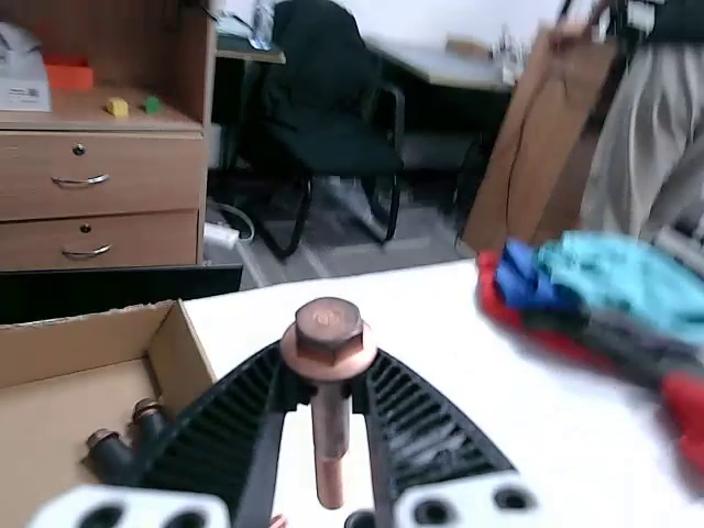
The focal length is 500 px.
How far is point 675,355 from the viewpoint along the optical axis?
1.452 feet

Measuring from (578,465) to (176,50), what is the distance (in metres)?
1.35

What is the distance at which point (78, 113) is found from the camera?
1145mm

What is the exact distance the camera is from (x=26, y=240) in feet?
3.95

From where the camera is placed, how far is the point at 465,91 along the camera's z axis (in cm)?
267.8

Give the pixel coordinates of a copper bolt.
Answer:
[326, 330]

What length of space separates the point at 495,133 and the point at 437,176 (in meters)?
0.48

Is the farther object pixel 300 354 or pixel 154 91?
pixel 154 91

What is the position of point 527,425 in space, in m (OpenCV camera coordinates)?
(0.147, 0.137, 0.420)

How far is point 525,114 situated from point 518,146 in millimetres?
130

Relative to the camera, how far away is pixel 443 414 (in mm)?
99

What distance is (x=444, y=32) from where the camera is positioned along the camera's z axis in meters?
2.55

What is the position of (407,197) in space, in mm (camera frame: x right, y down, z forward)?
(321, -382, 2911)

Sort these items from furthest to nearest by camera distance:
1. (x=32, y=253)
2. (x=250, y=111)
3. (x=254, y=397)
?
1. (x=250, y=111)
2. (x=32, y=253)
3. (x=254, y=397)

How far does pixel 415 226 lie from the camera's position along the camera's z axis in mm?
2617

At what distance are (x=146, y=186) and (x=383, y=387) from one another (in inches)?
50.18

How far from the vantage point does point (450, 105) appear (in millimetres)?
2690

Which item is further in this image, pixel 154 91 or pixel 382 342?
pixel 154 91
